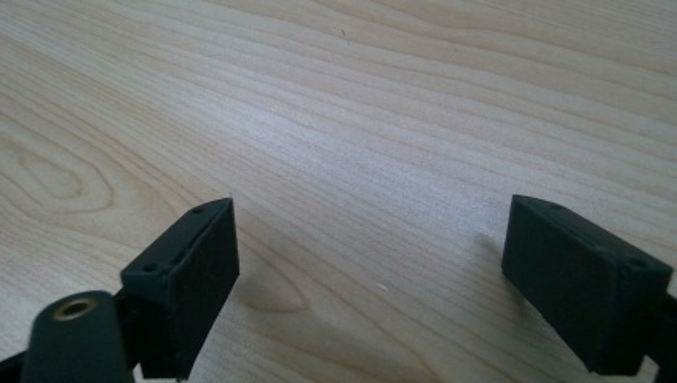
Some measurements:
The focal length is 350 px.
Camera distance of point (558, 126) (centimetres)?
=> 12.1 cm
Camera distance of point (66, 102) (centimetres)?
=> 14.0 cm
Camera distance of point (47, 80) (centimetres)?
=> 14.5 cm
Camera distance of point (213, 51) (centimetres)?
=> 14.5 cm
